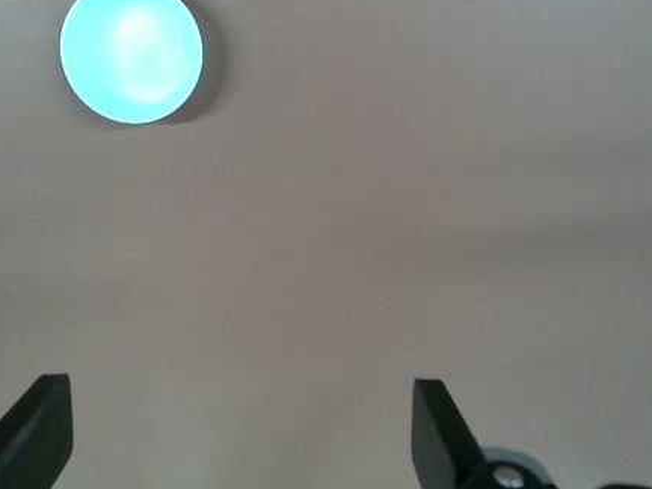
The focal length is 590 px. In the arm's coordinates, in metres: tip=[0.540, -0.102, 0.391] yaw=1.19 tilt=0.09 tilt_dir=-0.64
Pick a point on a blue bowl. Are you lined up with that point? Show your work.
Blue bowl: pixel (129, 33)
Where the gripper would land: (279, 158)
Offset right in the picture ≈ -0.134 m
Offset up in the picture ≈ 0.117 m
Picture right, in the arm's axes = (cos(yaw), sin(yaw)) = (cos(1.19), sin(1.19)) = (0.372, 0.928)
Picture up, in the arm's axes = (-sin(yaw), cos(yaw)) = (-0.928, 0.372)
Move = offset right × picture right + offset up × picture up = -0.134 × (0.372, 0.928) + 0.117 × (-0.928, 0.372) = (-0.158, -0.081) m
Target = tip + move = (0.540, -0.102) + (-0.158, -0.081) = (0.382, -0.183) m
Distance to move = √((-0.158)² + (-0.081)²) = 0.178 m
Lined up (within 0.02 m)? 0.178 ≥ 0.02, so no
